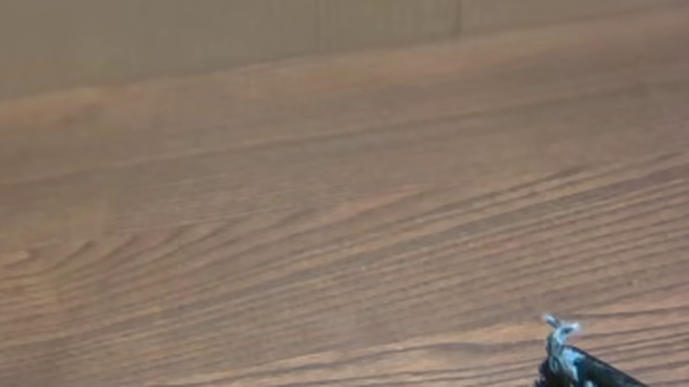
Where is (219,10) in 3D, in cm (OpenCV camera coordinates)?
(-12.0, -17.5, 57.5)

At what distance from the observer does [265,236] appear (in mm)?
385

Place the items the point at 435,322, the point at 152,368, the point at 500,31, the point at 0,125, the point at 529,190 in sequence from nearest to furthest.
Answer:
the point at 152,368, the point at 435,322, the point at 529,190, the point at 0,125, the point at 500,31

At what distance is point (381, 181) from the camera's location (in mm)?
435

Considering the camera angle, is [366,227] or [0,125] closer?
[366,227]

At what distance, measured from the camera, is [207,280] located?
0.35 m

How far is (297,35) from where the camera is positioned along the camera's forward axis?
2.005 feet

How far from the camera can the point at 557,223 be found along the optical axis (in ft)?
1.31

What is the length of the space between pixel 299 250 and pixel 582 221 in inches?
6.70

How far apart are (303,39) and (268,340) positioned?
37.4 cm

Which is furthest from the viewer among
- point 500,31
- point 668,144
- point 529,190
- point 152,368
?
point 500,31

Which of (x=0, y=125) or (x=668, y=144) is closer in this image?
(x=668, y=144)

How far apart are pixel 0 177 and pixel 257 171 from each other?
0.20 meters

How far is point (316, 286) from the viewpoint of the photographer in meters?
0.35

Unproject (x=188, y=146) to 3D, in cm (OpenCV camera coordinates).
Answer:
(-12.3, -3.7, 47.7)

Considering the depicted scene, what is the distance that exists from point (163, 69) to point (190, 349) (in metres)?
0.36

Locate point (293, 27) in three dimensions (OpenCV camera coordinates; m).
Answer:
(-0.051, -0.164, 0.606)

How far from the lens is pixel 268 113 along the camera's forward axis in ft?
1.70

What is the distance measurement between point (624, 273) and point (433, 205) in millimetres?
110

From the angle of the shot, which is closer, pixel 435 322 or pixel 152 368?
pixel 152 368

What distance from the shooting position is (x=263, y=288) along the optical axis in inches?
13.72

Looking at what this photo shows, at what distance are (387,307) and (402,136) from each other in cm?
18.0

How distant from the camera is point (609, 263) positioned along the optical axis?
37.0cm
